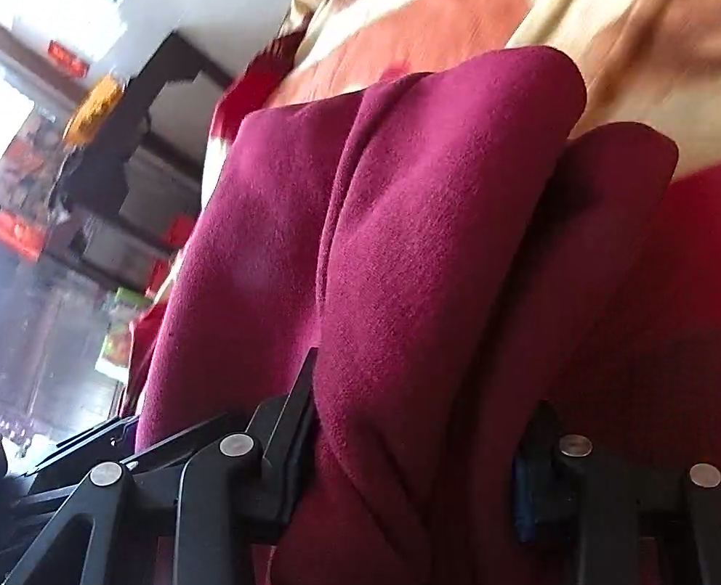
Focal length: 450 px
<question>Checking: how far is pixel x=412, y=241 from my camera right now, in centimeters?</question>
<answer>9 cm</answer>
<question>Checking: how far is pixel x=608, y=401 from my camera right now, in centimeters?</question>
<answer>14 cm</answer>
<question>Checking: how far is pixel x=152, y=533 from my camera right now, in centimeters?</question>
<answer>7 cm</answer>
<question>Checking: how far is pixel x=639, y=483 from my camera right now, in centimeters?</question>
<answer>7 cm</answer>
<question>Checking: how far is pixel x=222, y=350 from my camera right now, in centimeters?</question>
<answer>17 cm</answer>
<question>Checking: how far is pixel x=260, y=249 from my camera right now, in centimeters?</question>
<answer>18 cm</answer>
